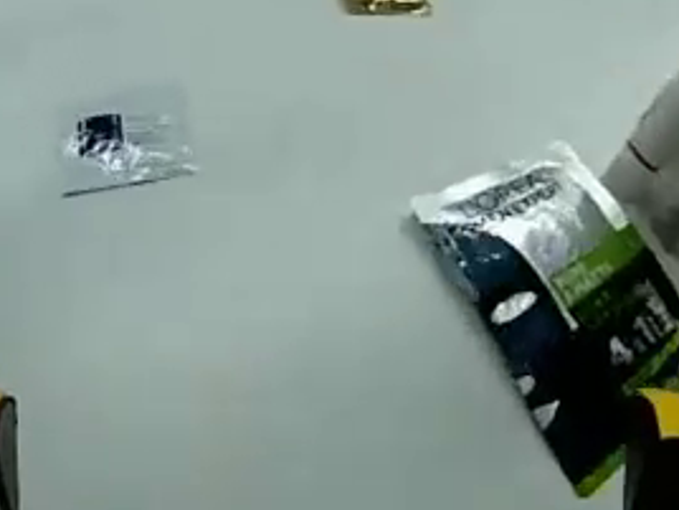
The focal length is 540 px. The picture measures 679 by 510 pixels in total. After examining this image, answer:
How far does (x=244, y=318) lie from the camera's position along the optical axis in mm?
213

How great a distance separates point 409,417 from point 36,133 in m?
0.218

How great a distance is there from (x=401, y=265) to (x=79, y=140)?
6.48 inches

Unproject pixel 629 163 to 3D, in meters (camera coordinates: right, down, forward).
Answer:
(0.160, -0.044, 0.261)

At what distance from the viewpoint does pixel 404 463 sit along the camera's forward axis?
0.197 m

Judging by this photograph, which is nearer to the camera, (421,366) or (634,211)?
(421,366)

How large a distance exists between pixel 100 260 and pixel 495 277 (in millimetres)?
173

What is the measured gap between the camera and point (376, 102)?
281 millimetres

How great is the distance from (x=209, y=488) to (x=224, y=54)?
221 millimetres

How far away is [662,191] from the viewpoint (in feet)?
0.864

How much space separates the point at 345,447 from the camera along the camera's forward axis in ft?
0.645

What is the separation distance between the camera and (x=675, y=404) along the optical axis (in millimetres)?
92

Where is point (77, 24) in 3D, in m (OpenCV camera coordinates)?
(-0.158, -0.132, 0.270)

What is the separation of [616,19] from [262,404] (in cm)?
41.7

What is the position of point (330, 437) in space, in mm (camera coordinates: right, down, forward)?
(-3, 70, 197)

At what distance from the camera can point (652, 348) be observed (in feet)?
0.769

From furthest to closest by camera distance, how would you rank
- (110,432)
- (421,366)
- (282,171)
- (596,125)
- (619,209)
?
(596,125), (619,209), (282,171), (421,366), (110,432)

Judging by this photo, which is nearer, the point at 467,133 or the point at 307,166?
the point at 307,166

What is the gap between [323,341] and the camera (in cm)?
21.5

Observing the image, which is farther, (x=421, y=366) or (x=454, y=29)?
(x=454, y=29)

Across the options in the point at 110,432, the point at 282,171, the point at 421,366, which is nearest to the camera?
the point at 110,432

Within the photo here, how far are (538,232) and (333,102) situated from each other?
126mm

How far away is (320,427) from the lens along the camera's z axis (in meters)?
0.199
